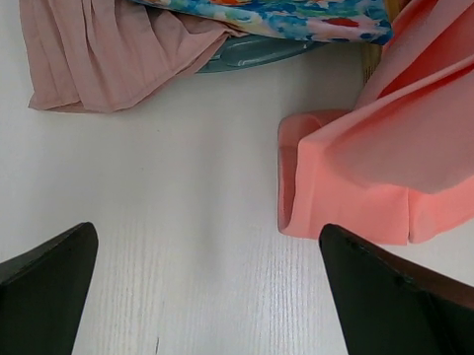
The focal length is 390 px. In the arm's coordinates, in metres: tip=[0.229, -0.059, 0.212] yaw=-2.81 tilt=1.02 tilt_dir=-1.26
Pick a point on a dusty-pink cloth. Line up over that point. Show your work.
Dusty-pink cloth: at (98, 42)
Going straight down, the gripper lands at: (208, 239)
Offset right in the image ≈ -0.082 m
Offset up in the image ≈ 0.139 m
Image right, in the arm's axes = (cos(yaw), sin(yaw)) = (cos(-2.81), sin(-2.81)) = (-0.946, -0.326)
Image up, in the arm's axes = (-sin(yaw), cos(yaw)) = (0.326, -0.946)
Move = offset right · image right + offset up · image up = -0.082 · (-0.946, -0.326) + 0.139 · (0.326, -0.946) = (0.123, -0.105) m
Goal = tip + move = (0.229, -0.059) + (0.123, -0.105) = (0.352, -0.164) m
Length of the move = √(0.123² + (-0.105)²) = 0.162 m
Lined up already (within 0.02 m)? 0.162 ≥ 0.02, so no
